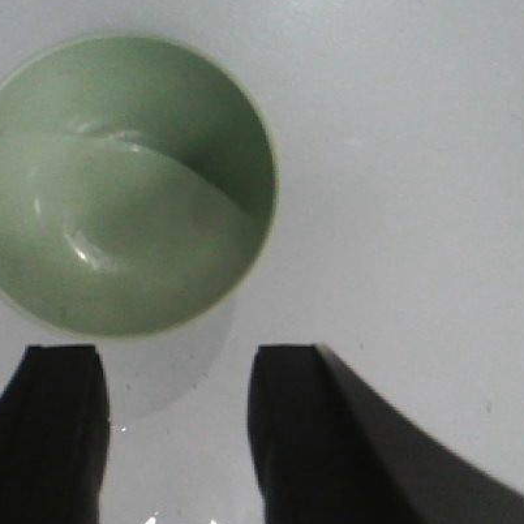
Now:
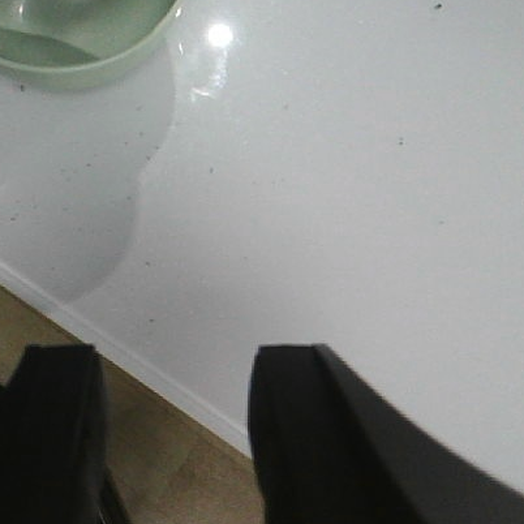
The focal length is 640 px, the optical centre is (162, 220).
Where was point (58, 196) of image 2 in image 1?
hidden
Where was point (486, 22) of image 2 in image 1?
out of view
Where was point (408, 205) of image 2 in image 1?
hidden
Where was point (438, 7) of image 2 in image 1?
out of view
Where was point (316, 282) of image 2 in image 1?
out of view
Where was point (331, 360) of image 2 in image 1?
on the gripper
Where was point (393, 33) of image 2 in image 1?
[506, 267]
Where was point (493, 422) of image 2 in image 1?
out of view
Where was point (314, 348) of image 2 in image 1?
on the gripper
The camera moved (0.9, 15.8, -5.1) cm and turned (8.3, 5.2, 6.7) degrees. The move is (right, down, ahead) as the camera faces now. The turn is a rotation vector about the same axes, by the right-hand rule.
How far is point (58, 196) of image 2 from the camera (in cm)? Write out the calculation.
Same point in image 1: hidden, so can't triangulate
Estimated depth ≈ 33.8 cm
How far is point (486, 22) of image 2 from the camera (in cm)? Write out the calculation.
Same point in image 1: out of view, so can't triangulate
Estimated depth ≈ 37.5 cm
